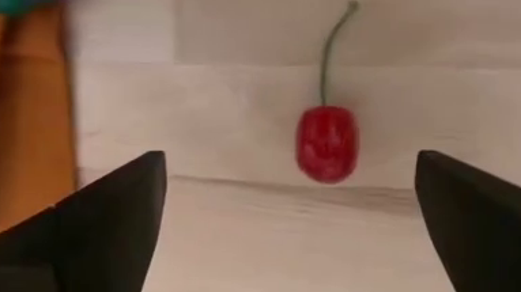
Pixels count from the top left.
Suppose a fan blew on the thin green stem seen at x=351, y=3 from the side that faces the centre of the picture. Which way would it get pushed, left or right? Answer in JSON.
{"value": "right"}

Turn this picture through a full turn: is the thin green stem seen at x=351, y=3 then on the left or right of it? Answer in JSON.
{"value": "right"}

